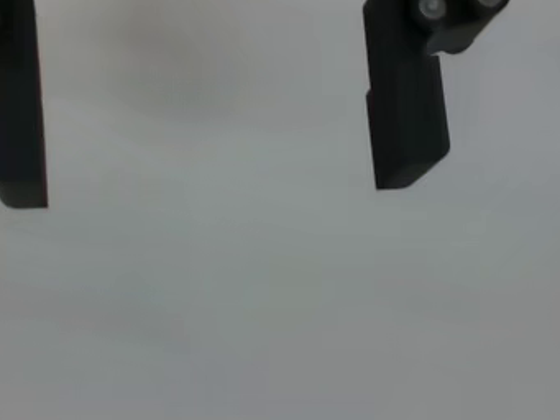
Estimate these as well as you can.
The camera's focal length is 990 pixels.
Question: At what distance from the camera does the spot at pixel (455, 87) appear in cm?
Answer: 25.1

Question: How far does the camera sit from the spot at pixel (224, 256) in cm?
Answer: 23.0

Question: From the camera, how far is the spot at pixel (74, 204) in cm?
Answer: 23.5

